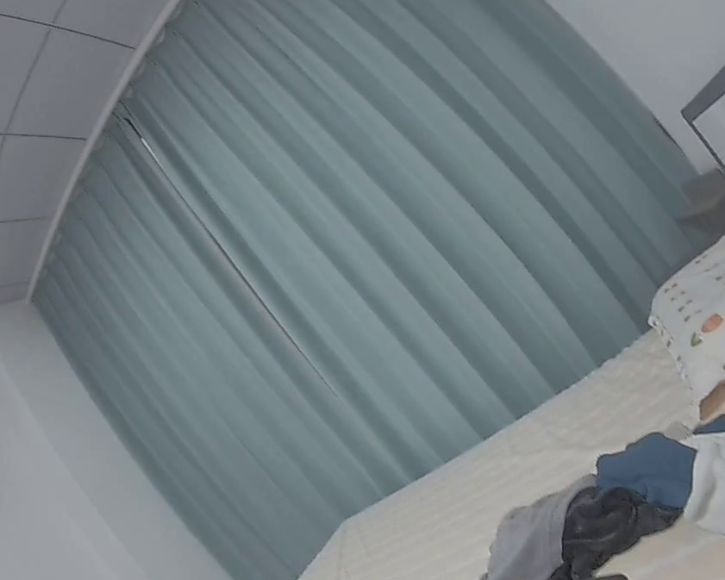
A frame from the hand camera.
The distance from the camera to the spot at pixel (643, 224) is one hundred forty-three centimetres.
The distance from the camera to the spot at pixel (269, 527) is two hundred thirty-one centimetres.
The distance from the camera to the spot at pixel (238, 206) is two hundred eight centimetres.
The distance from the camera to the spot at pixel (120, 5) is one hundred eighty-eight centimetres.
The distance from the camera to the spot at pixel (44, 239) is two hundred sixty-nine centimetres.
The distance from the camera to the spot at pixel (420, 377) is one hundred eighty-three centimetres.
